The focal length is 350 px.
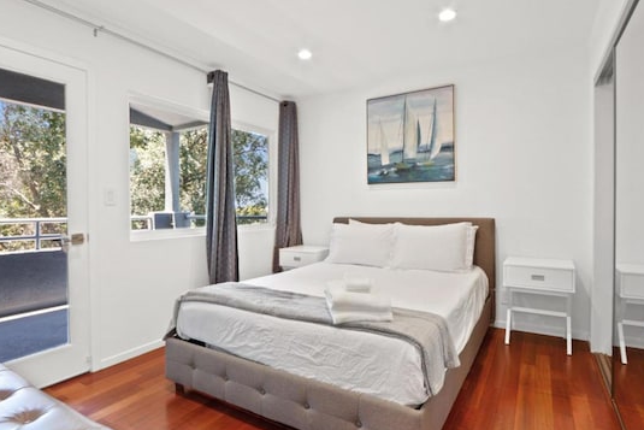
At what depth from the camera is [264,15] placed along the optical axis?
2.72 m

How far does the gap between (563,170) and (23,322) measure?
424 cm

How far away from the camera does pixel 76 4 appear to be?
2364 mm

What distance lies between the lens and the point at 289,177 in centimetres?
434

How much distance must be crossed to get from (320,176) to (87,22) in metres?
2.64

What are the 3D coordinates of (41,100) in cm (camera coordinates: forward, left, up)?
(233, 182, 75)

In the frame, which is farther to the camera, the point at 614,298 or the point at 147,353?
the point at 147,353

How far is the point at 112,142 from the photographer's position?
2.68 metres

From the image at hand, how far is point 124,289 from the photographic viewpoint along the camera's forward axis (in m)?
2.77

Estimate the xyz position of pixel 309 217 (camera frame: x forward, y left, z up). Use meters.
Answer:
(4.47, 0.15, -0.03)

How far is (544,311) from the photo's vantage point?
2945 millimetres

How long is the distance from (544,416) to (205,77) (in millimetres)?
3662

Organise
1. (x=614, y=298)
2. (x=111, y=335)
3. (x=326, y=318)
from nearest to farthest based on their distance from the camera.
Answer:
(x=326, y=318)
(x=614, y=298)
(x=111, y=335)

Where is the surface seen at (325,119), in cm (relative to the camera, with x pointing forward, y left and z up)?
(431, -5, 117)

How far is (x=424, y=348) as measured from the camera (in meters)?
1.51

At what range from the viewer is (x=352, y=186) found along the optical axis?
13.6 ft

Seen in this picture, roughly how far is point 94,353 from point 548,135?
4073mm

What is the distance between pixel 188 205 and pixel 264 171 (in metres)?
1.21

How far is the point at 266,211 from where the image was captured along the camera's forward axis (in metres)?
4.36

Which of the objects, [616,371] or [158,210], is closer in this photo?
[616,371]

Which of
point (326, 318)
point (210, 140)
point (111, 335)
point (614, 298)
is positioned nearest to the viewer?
point (326, 318)

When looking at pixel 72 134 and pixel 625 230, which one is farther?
pixel 72 134

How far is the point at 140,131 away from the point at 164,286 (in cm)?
131
